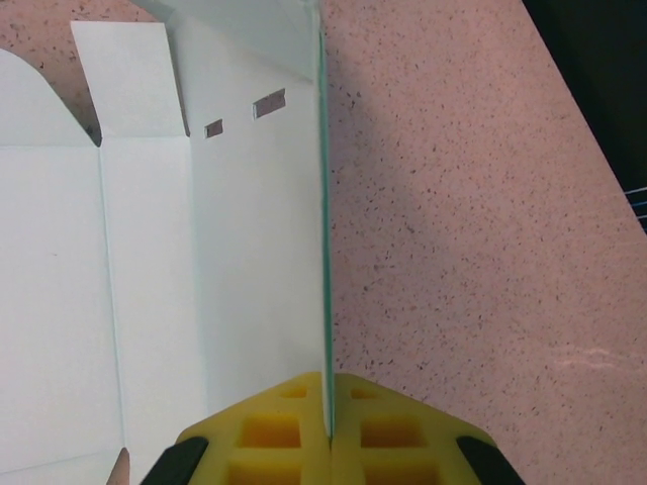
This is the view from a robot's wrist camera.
the spot at pixel (619,121)–the paper box located at (153,254) distance: 50.3 cm
3D distance between the spot at pixel (501,190) and the spot at pixel (611,346): 21.1 cm
estimated 3D distance, the spot at pixel (155,175) to the spot at pixel (19,321): 8.8 cm
dist the spot at pixel (198,337) to the spot at pixel (612,199): 46.9 cm
the paper box located at (153,254) observed depth: 18.7 cm
the spot at pixel (198,337) observed depth: 19.2 cm
camera range to the spot at pixel (155,175): 18.6 cm
depth of the spot at pixel (19,321): 17.5 cm
